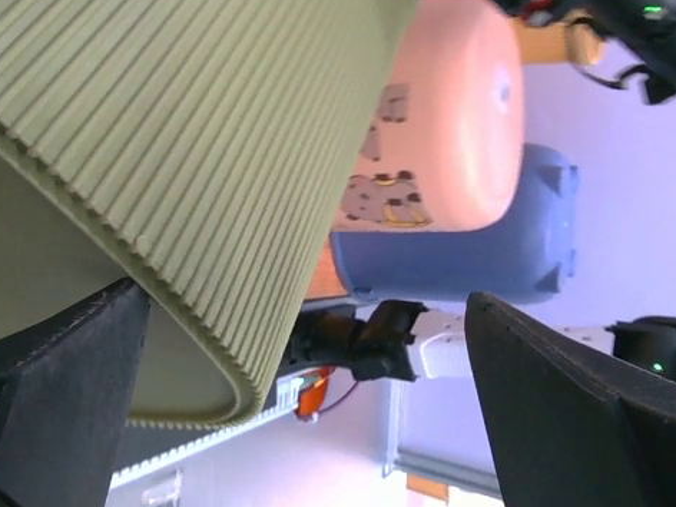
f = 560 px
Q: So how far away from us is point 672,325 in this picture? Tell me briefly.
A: Maybe 52 cm.
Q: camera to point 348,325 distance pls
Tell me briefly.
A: 67 cm.
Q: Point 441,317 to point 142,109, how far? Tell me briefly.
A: I get 52 cm.
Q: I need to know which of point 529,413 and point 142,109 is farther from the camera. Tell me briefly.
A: It would be point 142,109.
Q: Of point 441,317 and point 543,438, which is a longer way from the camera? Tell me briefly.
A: Point 441,317 sits farther back.
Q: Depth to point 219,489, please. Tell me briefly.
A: Somewhere near 58 cm.
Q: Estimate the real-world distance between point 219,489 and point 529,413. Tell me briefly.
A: It comes to 54 cm.
